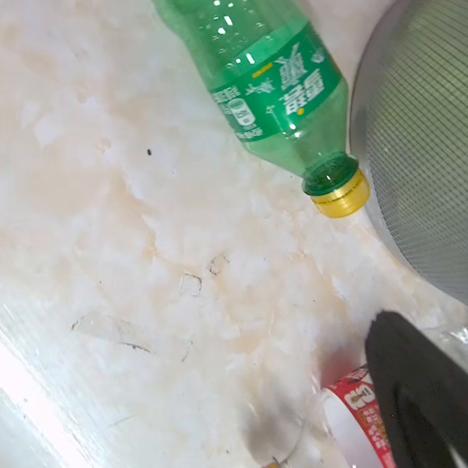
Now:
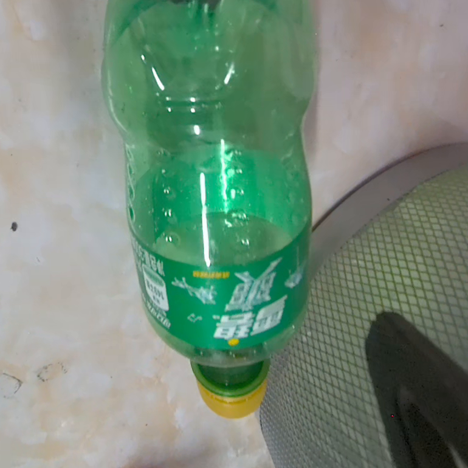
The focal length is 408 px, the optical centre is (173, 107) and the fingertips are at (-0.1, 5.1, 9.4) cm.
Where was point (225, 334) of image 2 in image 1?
[293, 108]
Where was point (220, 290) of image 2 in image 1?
[272, 77]
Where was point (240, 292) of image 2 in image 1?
[285, 72]
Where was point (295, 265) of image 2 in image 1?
[313, 48]
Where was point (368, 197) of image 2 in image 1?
[381, 40]
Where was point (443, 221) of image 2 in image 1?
[447, 10]
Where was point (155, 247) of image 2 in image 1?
[225, 78]
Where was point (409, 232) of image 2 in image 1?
[427, 34]
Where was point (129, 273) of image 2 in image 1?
[236, 164]
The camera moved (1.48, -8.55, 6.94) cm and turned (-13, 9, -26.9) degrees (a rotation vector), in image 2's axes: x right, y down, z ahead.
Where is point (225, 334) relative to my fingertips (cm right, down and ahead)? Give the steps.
Same point in image 1: (293, 108)
Lens distortion: small
Corrected for the turn = (293, 108) rotated by (13, -9, 26.9) degrees = (237, 58)
Shift in y = 58 - 334 = -276 px
Pixels from centre = 58 - 107 = -49 px
Depth = (focal length * move down - pixels from centre * move ahead) / shift = (408 * (-8.55) - (-49) * 6.94) / (-276) = (-3488.4 - (-340.06)) / (-276) = -3148.34 / (-276) = 11.4 cm
Right of the camera ≈ 1.5 cm
Down from the camera ≈ 5.9 cm
From the fingertips = (right, down, depth) - fingertips = (1.5, 5.9, 11.4) - (-0.1, 5.1, 9.4) = (1.6, 0.8, 2.0) cm
Between the fingers? maybe
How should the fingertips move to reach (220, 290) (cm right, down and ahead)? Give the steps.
Same point in image 1: (272, 77)
Lens distortion: small
Corrected for the turn = (272, 77) rotated by (13, -9, 26.9) degrees = (234, 21)
Shift in y = 21 - 290 = -269 px
Pixels from centre = 21 - 107 = -86 px
Depth = (focal length * move down - pixels from centre * move ahead) / shift = (408 * (-8.55) - (-86) * 6.94) / (-269) = (-3488.4 - (-596.84)) / (-269) = -2891.56 / (-269) = 10.7 cm
Right of the camera ≈ 1.2 cm
Down from the camera ≈ 4.5 cm
From the fingertips = (right, down, depth) - fingertips = (1.2, 4.5, 10.7) - (-0.1, 5.1, 9.4) = (1.3, -0.6, 1.3) cm
Between the fingers? maybe
